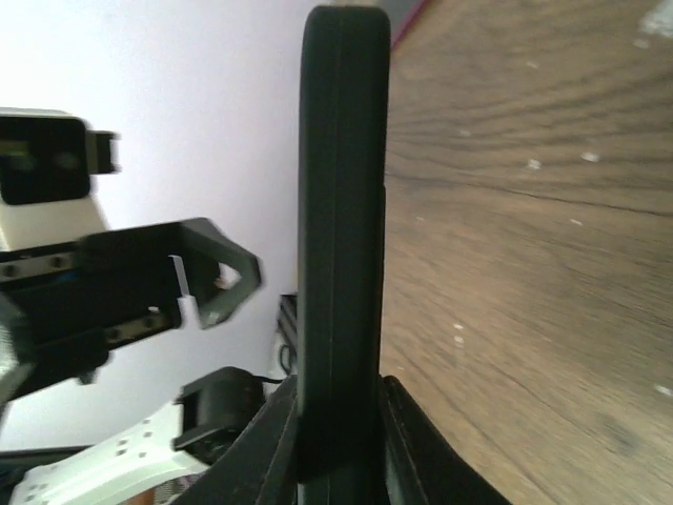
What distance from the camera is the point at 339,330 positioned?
68 millimetres

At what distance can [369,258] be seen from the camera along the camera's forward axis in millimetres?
67

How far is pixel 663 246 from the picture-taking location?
15.6 cm

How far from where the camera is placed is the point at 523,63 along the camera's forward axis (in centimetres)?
23.1

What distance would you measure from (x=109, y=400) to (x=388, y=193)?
62.1 centimetres

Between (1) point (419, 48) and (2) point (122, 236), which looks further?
(1) point (419, 48)

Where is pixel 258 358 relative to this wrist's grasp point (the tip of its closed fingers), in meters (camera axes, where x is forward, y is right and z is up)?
(0.657, -0.142, -0.160)

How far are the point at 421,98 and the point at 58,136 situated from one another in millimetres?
255

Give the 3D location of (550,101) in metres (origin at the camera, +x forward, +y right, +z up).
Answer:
(0.211, 0.112, 0.078)

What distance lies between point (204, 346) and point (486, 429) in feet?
1.90

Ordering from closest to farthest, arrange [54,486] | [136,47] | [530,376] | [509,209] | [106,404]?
[530,376]
[509,209]
[54,486]
[136,47]
[106,404]

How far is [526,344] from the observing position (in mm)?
213

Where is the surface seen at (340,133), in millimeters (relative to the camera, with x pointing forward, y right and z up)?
(63, 1, 18)

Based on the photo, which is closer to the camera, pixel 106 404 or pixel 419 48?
pixel 419 48

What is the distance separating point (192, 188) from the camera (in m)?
0.64

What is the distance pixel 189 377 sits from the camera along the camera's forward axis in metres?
0.72

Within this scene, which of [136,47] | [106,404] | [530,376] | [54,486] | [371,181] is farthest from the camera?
[106,404]

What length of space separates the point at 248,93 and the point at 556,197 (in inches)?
21.54

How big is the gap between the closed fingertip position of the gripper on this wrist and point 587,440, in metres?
0.14

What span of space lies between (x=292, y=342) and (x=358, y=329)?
57.6 centimetres

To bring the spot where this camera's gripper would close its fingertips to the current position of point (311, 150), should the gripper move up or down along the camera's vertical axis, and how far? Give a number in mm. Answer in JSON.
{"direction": "up", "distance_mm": 50}

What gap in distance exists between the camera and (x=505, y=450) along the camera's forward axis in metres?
0.22

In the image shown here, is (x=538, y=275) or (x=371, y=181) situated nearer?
(x=371, y=181)

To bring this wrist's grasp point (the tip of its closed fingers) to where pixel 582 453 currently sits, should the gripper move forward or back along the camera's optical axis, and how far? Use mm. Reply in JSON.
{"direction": "forward", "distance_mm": 84}

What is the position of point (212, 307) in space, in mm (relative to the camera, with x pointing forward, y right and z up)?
(231, -68, -31)

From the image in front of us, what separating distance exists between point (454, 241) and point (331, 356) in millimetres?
225

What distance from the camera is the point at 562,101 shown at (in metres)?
0.20
